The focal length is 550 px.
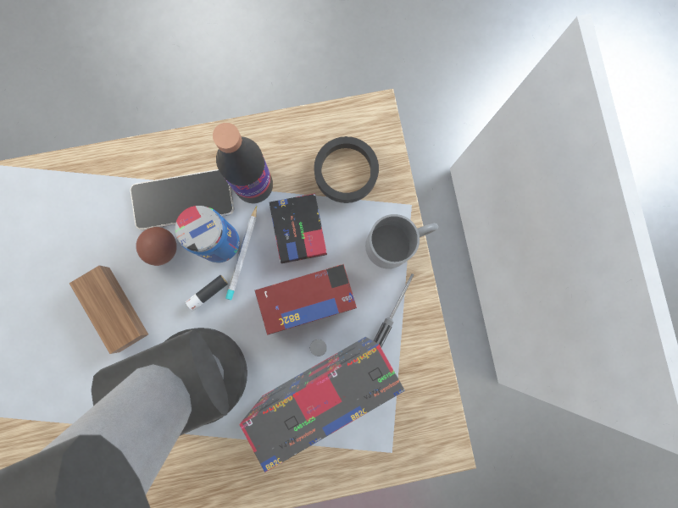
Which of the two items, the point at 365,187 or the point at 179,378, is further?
the point at 365,187

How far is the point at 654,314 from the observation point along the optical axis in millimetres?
721

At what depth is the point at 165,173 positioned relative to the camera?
842mm

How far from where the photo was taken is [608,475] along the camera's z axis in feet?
4.843

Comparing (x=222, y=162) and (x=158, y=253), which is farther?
(x=158, y=253)

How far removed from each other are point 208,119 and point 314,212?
88.2cm

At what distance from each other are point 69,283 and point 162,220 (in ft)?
0.511

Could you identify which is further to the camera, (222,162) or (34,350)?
(34,350)

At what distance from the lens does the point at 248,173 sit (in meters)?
0.692

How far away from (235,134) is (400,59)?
1.111 metres

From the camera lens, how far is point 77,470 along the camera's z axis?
28.1 cm

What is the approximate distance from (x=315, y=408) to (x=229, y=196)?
0.374m

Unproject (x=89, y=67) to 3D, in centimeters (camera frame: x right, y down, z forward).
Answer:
(-71.6, -53.6, 157.1)

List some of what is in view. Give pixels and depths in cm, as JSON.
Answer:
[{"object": "mug", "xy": [394, 240], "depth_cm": 83.4}, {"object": "battery", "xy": [206, 293], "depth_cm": 80.5}, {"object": "phone", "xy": [178, 196], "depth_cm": 83.0}, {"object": "bottle", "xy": [241, 164], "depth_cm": 67.2}]

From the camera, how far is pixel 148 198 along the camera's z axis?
0.828 m

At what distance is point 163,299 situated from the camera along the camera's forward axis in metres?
0.820

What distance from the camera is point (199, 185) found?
2.730 feet

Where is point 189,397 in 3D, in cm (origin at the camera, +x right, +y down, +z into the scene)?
(-15.6, 15.0, 57.2)
